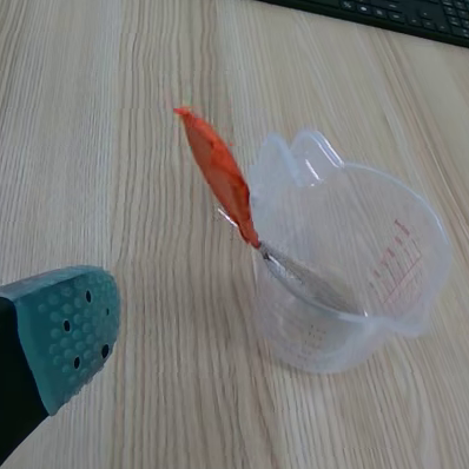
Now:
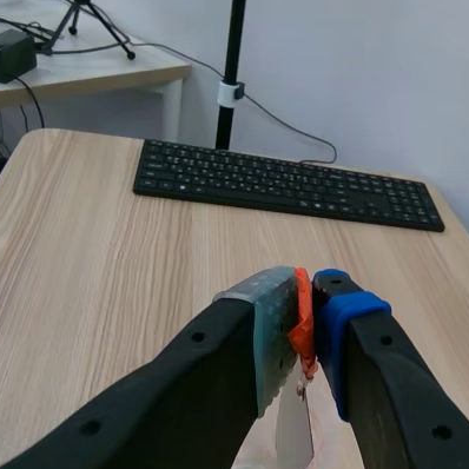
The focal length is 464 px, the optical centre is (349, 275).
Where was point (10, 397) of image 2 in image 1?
[32, 200]
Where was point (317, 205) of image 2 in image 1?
[363, 9]
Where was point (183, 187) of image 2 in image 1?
out of view
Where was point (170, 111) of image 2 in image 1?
out of view
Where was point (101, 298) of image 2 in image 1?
[122, 95]
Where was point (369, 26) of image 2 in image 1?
out of view
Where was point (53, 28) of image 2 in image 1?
out of view
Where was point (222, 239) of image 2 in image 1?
[255, 39]
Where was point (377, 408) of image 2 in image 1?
on the gripper
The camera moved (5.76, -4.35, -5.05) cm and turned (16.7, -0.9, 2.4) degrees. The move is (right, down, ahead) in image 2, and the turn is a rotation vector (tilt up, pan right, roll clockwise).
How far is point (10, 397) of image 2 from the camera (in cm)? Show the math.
Same point in image 1: (32, 200)
Lens distortion: too large to triangulate
Depth by eye ~ 32.1 cm
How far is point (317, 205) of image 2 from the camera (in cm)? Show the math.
Same point in image 1: (363, 9)
Lens distortion: small
Corrected for the turn = (363, 9) rotated by (-16.7, 0.9, -2.4) degrees = (361, 166)
Disparity in x = 361 - 317 = 44 px
Pixels from centre = 361 - 349 = 12 px
Depth = (focal length * move right - pixels from centre * move ahead) / disparity = (464 * 5.76 - 12 * (-5.05)) / 44 = (2672.64 - (-60.6)) / 44 = 2733.24 / 44 = 62.1 cm
